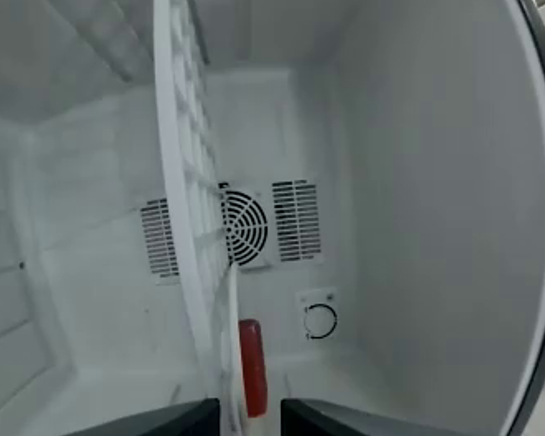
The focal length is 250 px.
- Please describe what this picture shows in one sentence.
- The picture shows the pale interior of what appears to be a refrigerator or freezer, with a white rack standing upright, vents on the back wall, a red object near the bottom and dark gripper fingers at the lower edge.
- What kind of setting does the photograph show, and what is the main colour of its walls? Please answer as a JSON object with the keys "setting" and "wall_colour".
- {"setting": "interior of a refrigerator or freezer compartment", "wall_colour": "white"}
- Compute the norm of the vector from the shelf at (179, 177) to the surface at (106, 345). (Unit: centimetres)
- 28.4 centimeters
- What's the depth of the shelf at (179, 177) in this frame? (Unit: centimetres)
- 9.6 centimeters
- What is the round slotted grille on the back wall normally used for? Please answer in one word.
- Ventilation
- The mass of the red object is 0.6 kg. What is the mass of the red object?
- The mass of the red object is 0.6 kg.
